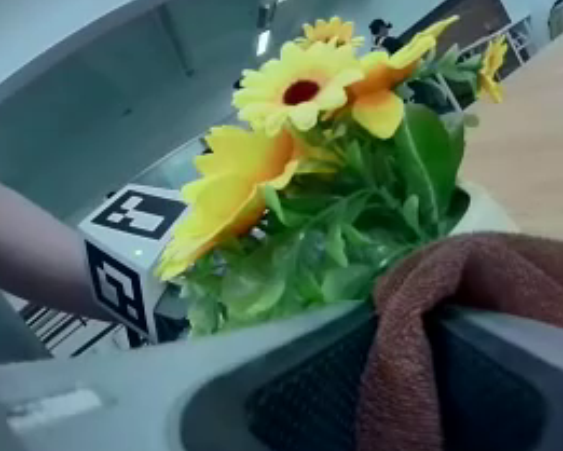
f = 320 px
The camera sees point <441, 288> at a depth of 0.08 meters.
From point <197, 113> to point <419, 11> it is 4.38 meters.
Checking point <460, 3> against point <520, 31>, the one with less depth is point <520, 31>.
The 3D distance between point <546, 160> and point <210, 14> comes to 5.71 meters.
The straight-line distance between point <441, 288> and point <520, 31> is 3.67 meters.
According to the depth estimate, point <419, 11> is 3.57 meters from the camera.
